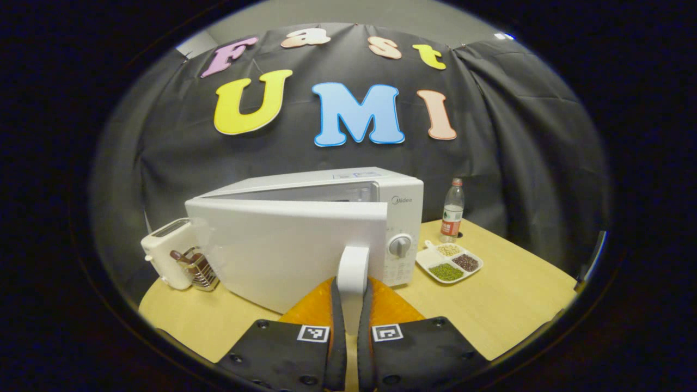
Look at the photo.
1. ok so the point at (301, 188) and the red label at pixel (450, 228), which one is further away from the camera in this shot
The red label at pixel (450, 228) sits farther back.
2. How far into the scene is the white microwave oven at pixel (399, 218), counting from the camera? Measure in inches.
Looks like 10.8in.
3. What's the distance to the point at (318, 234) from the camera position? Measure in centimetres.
It's 13.7cm away.
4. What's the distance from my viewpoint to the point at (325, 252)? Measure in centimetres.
Somewhere near 14.2cm.
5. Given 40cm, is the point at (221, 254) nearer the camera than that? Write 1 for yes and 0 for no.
1
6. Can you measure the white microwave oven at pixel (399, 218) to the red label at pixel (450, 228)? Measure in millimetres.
316mm
